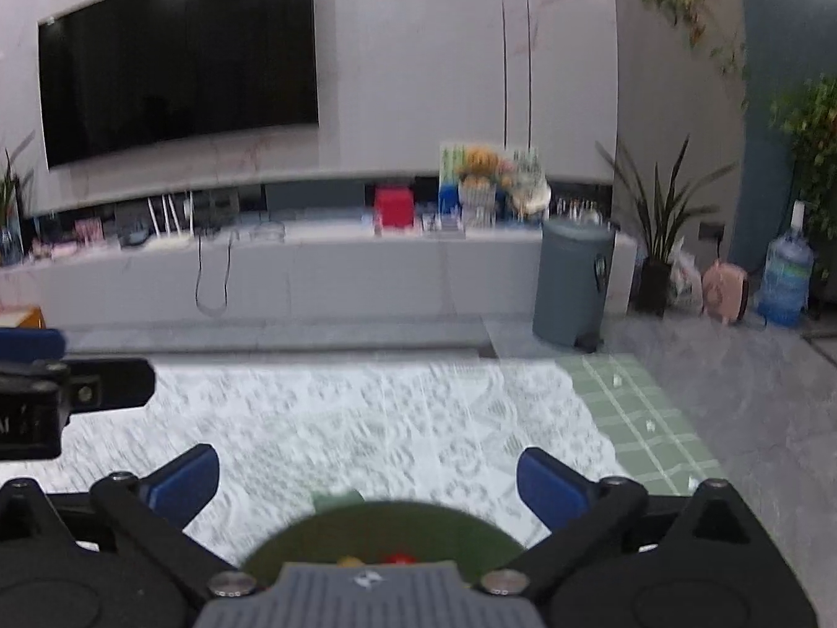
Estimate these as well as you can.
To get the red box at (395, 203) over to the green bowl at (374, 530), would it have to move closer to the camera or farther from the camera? Closer
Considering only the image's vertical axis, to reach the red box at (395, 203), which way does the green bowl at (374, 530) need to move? Up
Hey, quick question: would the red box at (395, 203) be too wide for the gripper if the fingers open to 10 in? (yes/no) No
